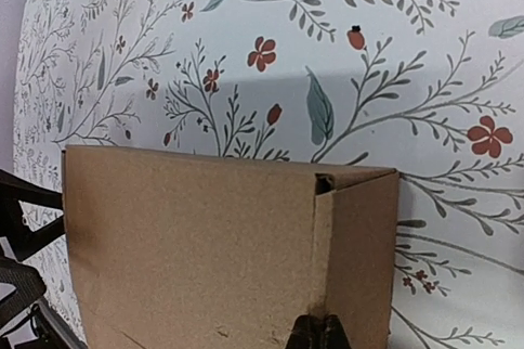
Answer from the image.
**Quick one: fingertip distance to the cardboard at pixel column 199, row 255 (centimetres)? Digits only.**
4.7

